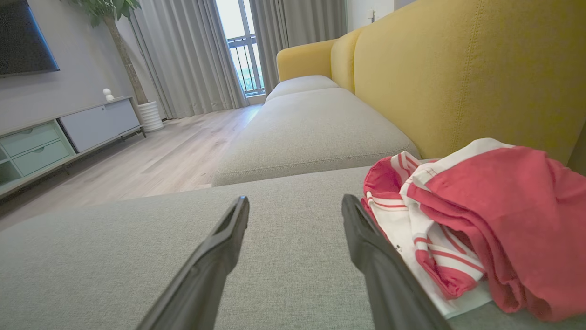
| the spot at pixel column 296, row 106 camera range | 107 centimeters |
| low cabinet in view | Yes |
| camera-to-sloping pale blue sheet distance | No sloping pale blue sheet in view |
| camera depth of the spot at pixel column 335, row 197 | 32 centimeters |
